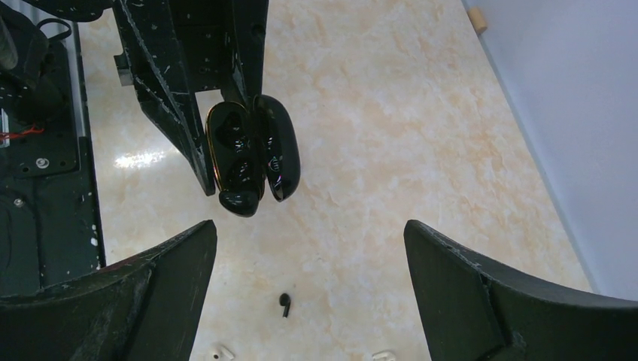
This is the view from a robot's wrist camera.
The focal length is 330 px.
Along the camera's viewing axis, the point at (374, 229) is 48.9 centimeters out.
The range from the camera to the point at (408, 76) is 58.7 centimeters.
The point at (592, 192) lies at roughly 53.7 centimeters from the camera.
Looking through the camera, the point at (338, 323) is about 44.0 centimeters away.
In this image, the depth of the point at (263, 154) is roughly 16.1 centimeters.
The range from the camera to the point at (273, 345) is 41.5 centimeters.
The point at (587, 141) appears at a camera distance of 53.0 centimeters.
